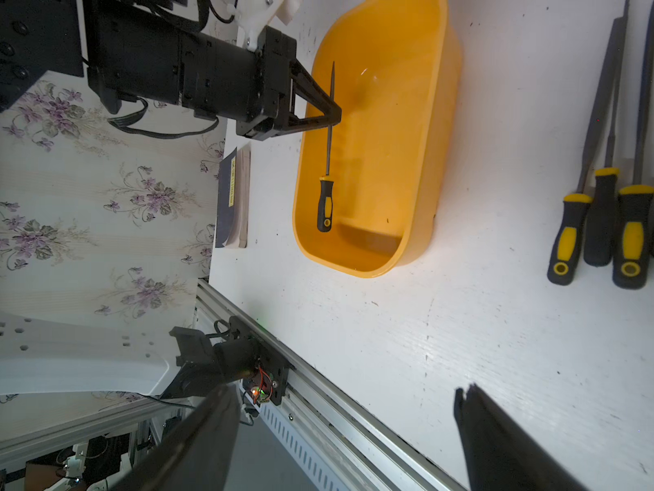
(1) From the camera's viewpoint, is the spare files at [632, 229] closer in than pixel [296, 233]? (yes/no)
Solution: Yes
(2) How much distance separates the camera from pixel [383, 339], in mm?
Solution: About 306 millimetres.
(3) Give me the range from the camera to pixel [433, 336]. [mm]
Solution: The depth is 265 millimetres.
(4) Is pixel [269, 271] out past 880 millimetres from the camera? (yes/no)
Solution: No
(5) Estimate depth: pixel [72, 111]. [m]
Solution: It's 0.52 metres away.
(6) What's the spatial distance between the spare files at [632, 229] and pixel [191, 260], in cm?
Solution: They're about 75 centimetres apart.
